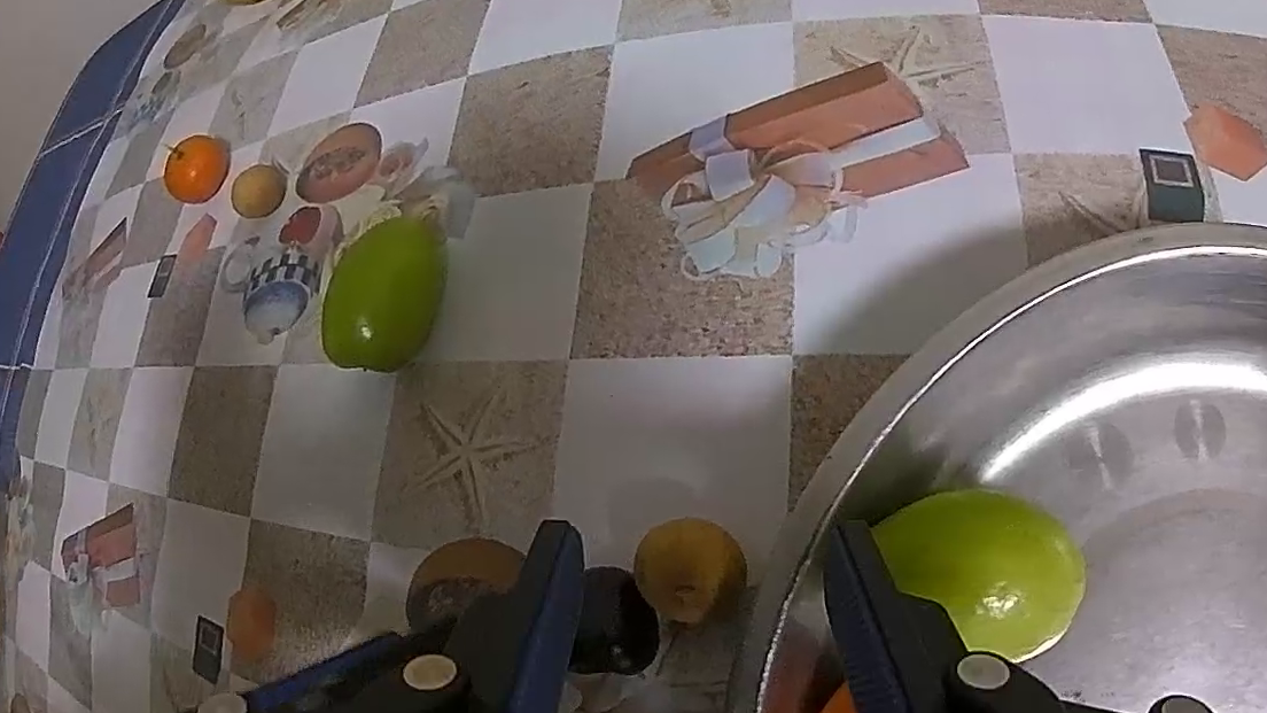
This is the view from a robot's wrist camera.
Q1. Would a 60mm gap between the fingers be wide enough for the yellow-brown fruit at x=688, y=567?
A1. yep

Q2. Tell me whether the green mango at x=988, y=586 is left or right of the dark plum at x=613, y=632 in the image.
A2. right

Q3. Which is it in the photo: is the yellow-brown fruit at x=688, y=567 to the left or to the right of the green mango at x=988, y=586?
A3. left

